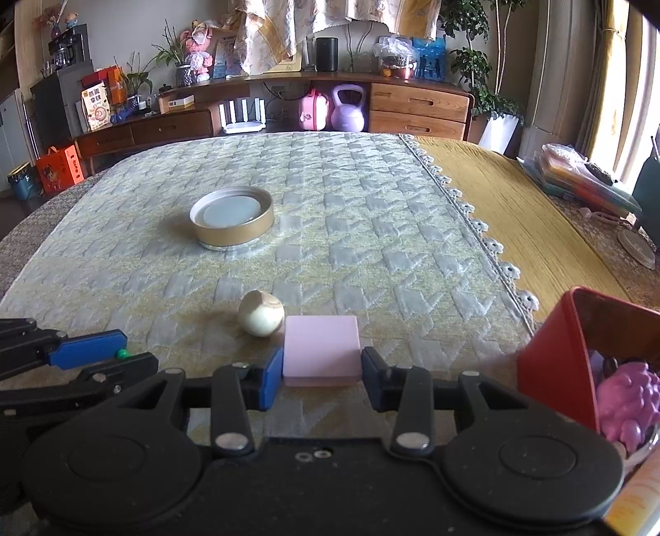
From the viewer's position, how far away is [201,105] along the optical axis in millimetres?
1402

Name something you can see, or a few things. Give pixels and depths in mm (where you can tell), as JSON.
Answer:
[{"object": "printed carton", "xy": [98, 108], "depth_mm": 1403}, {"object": "pink toy", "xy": [627, 402]}, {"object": "red box", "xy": [553, 363], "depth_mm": 122}, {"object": "cream ball", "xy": [261, 313], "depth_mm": 172}, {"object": "pink block", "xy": [322, 349], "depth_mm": 143}]

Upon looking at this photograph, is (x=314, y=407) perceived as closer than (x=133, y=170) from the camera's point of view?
Yes

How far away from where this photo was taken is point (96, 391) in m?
0.104

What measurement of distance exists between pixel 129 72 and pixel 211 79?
72.0 centimetres

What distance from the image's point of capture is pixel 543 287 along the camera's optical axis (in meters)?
0.219

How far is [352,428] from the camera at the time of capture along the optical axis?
0.144 meters

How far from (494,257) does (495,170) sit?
248mm

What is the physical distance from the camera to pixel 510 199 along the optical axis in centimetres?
33.3

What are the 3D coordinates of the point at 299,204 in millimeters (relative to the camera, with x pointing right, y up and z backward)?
(-25, 77, -302)

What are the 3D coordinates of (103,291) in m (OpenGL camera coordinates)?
(-0.187, -0.008, -0.212)

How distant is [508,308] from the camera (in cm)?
20.2

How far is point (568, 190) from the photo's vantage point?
35.2cm

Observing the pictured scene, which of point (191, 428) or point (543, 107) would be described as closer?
point (191, 428)

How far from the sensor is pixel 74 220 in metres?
0.303

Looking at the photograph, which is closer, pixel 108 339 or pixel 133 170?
pixel 108 339

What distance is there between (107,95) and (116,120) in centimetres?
31.0

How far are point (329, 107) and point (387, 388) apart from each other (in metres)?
1.583
